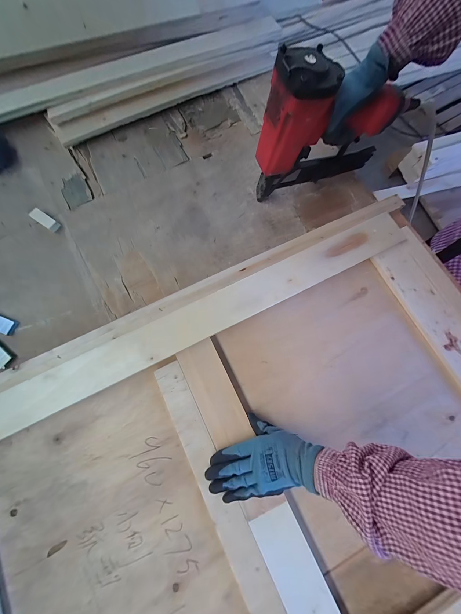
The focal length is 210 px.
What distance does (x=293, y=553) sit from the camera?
32.8cm

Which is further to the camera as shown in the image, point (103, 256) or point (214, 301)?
point (103, 256)

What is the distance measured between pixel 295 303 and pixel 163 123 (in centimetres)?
56.6

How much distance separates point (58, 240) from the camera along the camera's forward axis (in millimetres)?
466

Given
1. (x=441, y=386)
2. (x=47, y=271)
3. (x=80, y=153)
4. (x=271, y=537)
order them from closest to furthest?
1. (x=271, y=537)
2. (x=441, y=386)
3. (x=47, y=271)
4. (x=80, y=153)

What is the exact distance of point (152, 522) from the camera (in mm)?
344

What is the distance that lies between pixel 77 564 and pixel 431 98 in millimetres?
2523

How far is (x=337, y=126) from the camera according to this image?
355 mm

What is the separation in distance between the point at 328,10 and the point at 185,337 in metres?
2.725

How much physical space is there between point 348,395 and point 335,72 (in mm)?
498

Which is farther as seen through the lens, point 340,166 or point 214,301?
point 340,166

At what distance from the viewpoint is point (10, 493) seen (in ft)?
1.153

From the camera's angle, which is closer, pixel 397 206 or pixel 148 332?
pixel 148 332

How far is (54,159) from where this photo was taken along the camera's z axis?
0.502 m

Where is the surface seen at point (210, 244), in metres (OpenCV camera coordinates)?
(-0.044, -0.140, 0.481)

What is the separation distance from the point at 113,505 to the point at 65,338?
308 mm

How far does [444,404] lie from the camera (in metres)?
0.391

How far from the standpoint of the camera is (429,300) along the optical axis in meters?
0.424

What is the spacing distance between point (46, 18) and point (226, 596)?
1.213 m

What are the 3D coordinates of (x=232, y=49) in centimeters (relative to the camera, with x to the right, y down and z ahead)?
(0.5, -66.0, 54.6)

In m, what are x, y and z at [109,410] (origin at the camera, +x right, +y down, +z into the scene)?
(-0.219, 0.187, 0.384)

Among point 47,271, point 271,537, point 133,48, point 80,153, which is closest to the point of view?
point 271,537

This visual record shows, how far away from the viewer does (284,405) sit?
38.9cm
